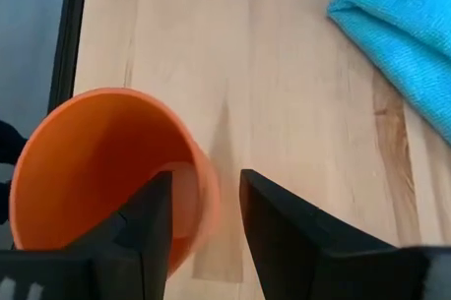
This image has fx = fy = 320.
**Is the gripper to the left of the blue cloth @ <408, 10> in the image?**
Yes

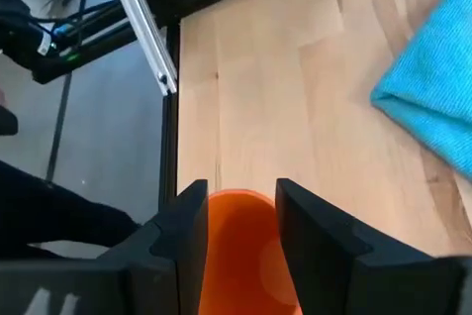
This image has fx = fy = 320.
**Is the gripper to the left of the blue cloth @ <449, 91> in the image?**
Yes

